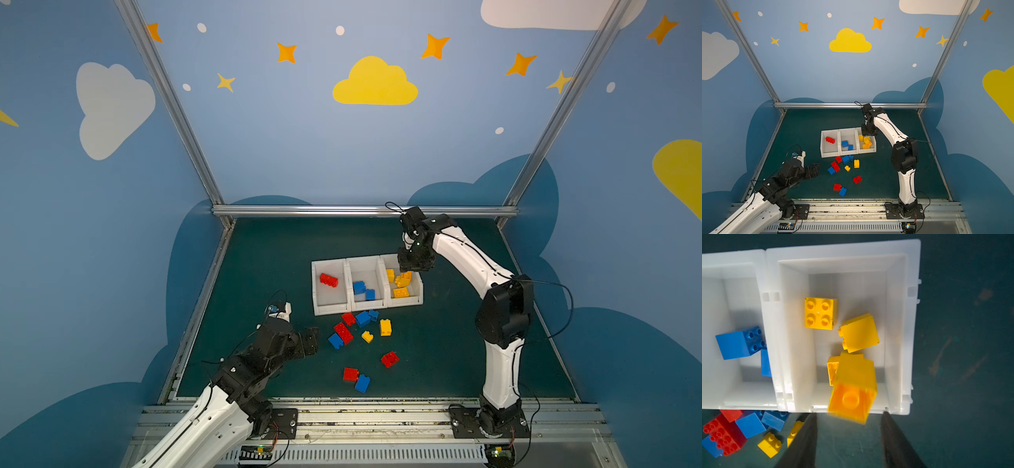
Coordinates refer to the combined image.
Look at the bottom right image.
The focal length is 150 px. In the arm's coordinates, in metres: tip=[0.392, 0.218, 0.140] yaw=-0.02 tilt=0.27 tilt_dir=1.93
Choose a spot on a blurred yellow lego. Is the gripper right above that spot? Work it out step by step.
Blurred yellow lego: pixel (852, 390)
Spot straight below the gripper: (848, 382)
Gap right in the picture ≈ 0.004 m
Gap up in the picture ≈ -0.006 m
Picture right, in the arm's axes = (cos(yaw), sin(yaw)) = (cos(-0.02), sin(-0.02)) = (1.000, -0.020)
Picture up, in the arm's axes = (-sin(yaw), cos(yaw)) = (0.020, 1.000)
Move = gap right · picture right + gap up · picture up = 0.004 · (1.000, -0.020) + (-0.006) · (0.020, 1.000) = (0.004, -0.006) m
Goal = tip + move = (0.392, 0.218) + (0.004, -0.006) = (0.396, 0.212) m
Length of the move = √(0.004² + (-0.006)²) = 0.007 m
Lined up (within 0.02 m)? 0.007 < 0.02, so yes
